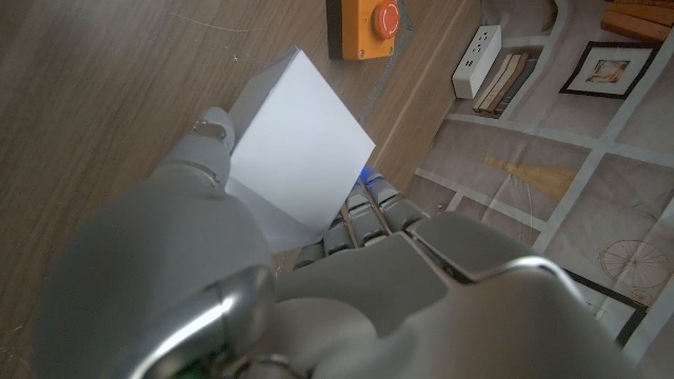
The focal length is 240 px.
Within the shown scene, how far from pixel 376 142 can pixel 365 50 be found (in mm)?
194

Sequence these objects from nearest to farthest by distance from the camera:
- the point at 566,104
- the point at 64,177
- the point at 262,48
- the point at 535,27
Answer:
the point at 64,177, the point at 262,48, the point at 566,104, the point at 535,27

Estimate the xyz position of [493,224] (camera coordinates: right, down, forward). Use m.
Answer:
(0.320, 0.054, 0.467)

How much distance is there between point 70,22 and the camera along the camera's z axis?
0.190 meters

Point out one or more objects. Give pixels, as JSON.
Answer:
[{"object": "carton", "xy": [300, 158]}]

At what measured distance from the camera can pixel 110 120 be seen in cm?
22.4

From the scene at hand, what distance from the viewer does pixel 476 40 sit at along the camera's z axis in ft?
1.820

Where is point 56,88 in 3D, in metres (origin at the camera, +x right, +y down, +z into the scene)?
(-0.230, -0.081, 0.197)

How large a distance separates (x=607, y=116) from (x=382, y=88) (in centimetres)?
39.3

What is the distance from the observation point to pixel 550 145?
45.0cm

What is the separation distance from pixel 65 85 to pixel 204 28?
0.127 meters

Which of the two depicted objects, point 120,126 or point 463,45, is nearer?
point 120,126

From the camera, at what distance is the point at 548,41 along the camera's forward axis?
50.8 centimetres

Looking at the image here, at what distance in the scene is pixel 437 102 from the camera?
56.7 cm

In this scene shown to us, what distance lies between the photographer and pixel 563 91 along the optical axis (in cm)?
46.8

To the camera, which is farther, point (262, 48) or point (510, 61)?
point (510, 61)

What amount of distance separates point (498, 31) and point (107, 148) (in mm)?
744

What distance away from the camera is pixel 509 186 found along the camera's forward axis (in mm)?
471
